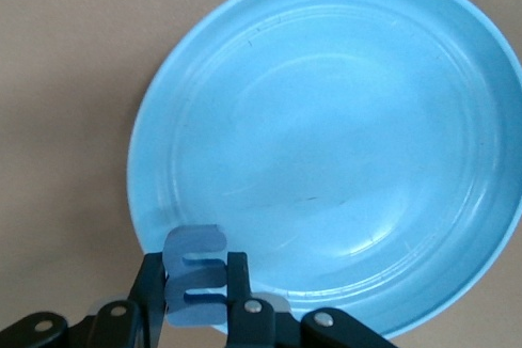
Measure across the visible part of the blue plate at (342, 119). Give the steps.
Real size: about 18.7 cm
Edges: (166, 61), (520, 216)
Apparent size = sqrt((520 - 166)^2 + (216 - 61)^2) = 386 px
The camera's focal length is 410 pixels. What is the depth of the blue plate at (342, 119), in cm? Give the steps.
Depth = focal length * real size / apparent size = 410 * 18.7 / 386 = 19.9 cm
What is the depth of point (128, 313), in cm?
11.5
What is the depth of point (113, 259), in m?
0.222
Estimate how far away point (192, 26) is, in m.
0.194
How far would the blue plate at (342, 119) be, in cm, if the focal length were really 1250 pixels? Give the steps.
Depth = focal length * real size / apparent size = 1250 * 18.7 / 386 = 60.6 cm
